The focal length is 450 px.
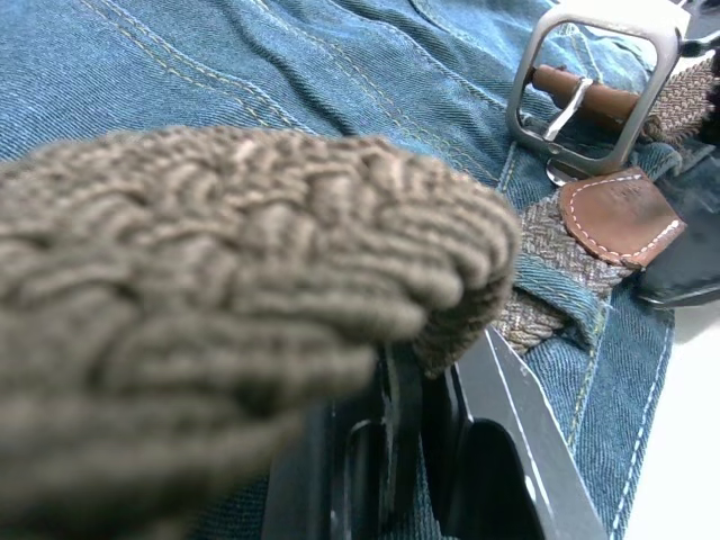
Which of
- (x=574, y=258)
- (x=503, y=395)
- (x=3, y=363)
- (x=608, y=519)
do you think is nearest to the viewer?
(x=3, y=363)

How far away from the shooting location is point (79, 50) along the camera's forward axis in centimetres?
12.0

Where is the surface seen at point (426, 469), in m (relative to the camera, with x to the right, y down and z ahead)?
(0.011, 0.032, 0.070)

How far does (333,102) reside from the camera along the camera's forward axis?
0.457ft

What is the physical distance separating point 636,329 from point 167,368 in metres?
0.132

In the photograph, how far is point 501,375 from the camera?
67 millimetres

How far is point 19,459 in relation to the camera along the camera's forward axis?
1.37 inches

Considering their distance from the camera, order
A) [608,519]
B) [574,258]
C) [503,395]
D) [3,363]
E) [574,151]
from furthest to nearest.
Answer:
[574,151] > [574,258] > [608,519] > [503,395] > [3,363]

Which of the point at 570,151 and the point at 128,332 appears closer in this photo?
the point at 128,332

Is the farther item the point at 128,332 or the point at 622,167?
the point at 622,167

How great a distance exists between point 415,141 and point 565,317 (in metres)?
0.072

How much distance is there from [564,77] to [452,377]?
134 millimetres

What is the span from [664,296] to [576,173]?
4.6 centimetres

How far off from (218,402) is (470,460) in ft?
0.130

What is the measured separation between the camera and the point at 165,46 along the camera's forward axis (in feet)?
0.435

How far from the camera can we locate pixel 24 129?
10.0 cm

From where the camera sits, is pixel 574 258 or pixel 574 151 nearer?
pixel 574 258

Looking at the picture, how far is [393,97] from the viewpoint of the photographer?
5.90 inches

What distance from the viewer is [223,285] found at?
1.56 inches

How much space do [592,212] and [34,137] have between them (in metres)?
0.146

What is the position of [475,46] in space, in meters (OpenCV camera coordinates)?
(0.049, -0.094, 0.185)

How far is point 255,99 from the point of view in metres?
0.133

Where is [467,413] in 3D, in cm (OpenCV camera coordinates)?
(1.5, 2.0, 6.0)
